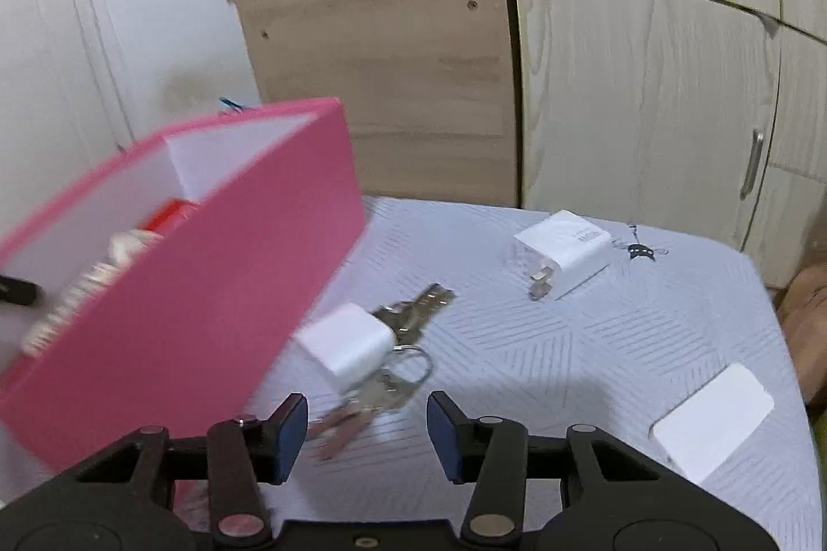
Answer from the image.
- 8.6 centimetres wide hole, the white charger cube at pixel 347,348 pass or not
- yep
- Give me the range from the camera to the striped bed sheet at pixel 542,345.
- Close to 22.7 centimetres.
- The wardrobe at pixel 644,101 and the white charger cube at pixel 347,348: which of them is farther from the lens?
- the wardrobe
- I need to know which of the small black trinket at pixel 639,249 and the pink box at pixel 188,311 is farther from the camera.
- the small black trinket
